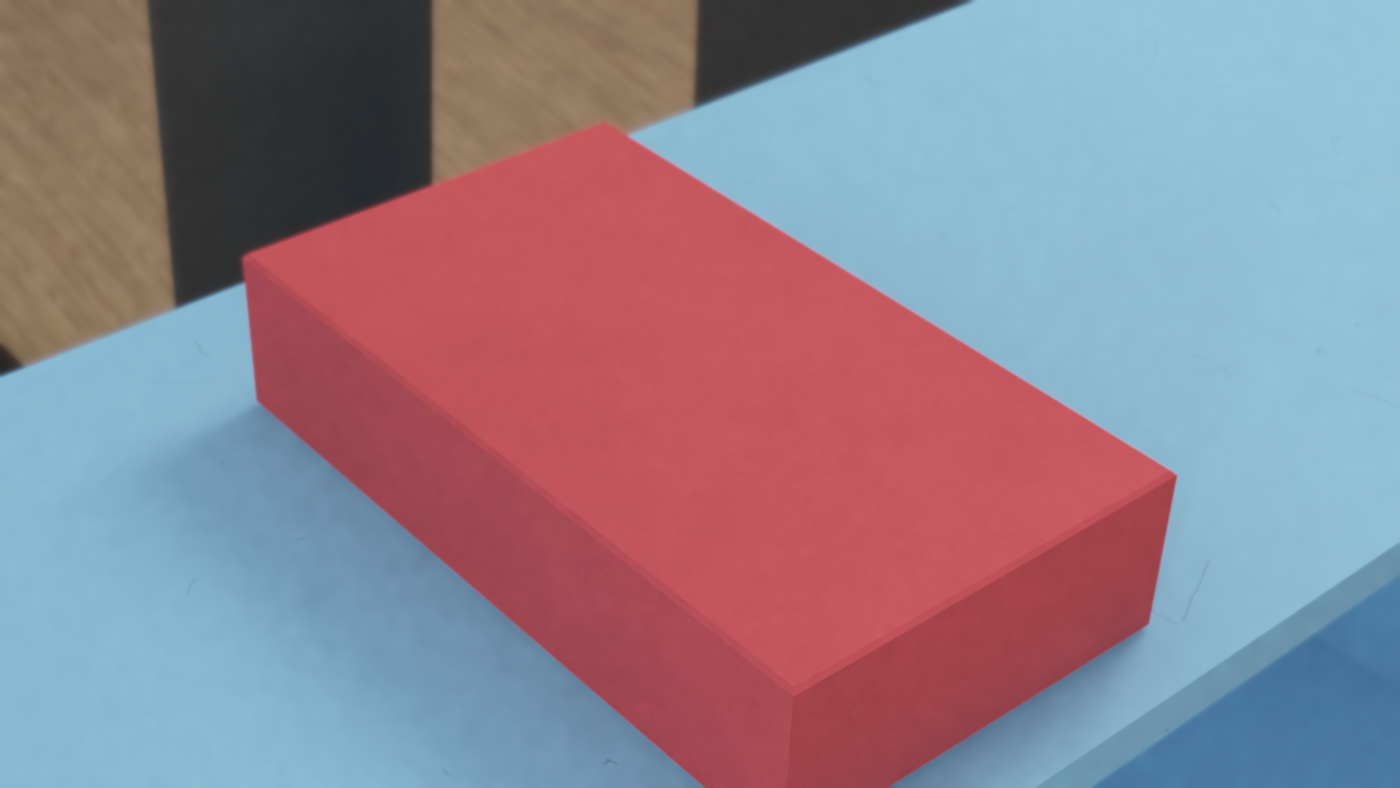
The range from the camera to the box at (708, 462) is 35.7 centimeters.
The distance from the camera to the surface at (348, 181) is 68.1 centimeters.
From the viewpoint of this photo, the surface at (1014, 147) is 50.9 centimeters away.
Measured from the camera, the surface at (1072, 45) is 55.1 centimeters away.
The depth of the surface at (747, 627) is 32.5 centimeters.
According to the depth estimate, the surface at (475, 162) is 273.8 centimeters from the camera.
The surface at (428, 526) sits 38.4 centimeters from the camera.
